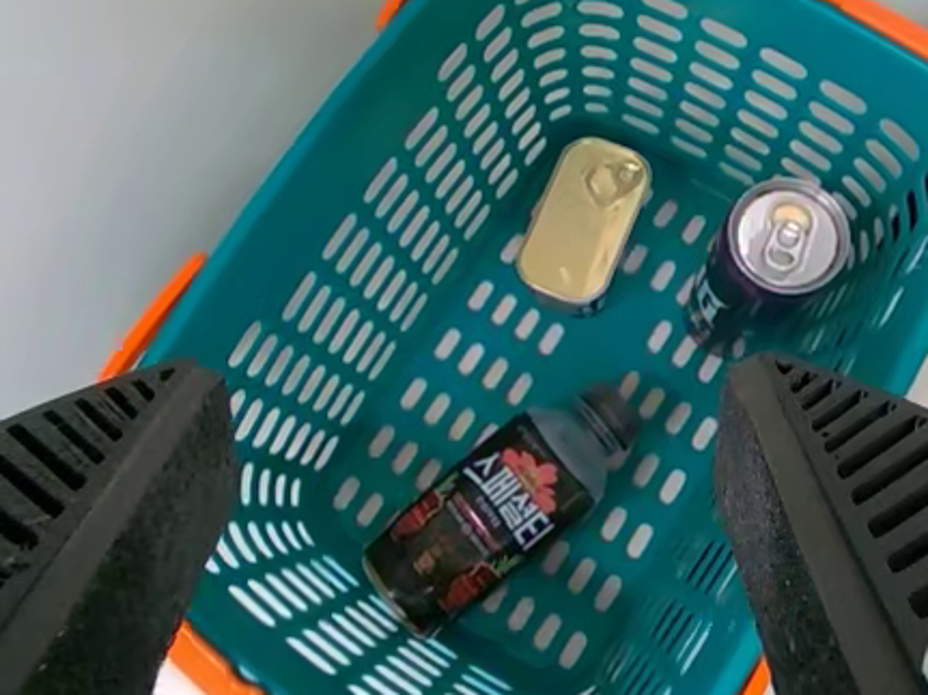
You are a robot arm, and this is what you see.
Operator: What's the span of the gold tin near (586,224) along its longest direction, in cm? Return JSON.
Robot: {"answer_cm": 10.4}
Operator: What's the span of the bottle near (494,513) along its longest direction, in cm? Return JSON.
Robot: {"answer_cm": 16.2}
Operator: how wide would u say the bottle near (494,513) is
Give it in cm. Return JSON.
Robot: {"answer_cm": 6.1}
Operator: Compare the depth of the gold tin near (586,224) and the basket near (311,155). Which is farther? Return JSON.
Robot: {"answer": "gold tin"}
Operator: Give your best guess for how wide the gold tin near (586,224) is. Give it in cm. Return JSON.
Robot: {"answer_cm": 5.6}
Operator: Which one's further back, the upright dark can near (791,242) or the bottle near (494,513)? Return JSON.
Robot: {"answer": "bottle"}
